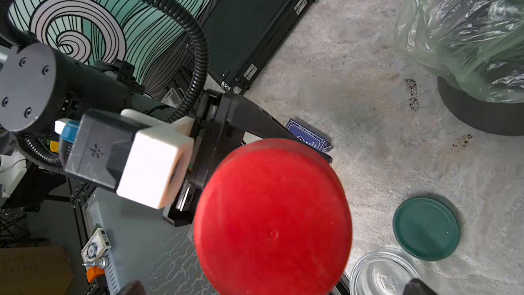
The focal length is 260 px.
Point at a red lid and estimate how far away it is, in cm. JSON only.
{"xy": [272, 218], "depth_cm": 9.6}
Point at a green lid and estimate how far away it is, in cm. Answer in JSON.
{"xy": [424, 221], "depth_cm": 36.7}
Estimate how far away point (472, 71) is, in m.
0.22
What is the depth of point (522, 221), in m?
0.33
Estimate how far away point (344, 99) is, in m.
0.48
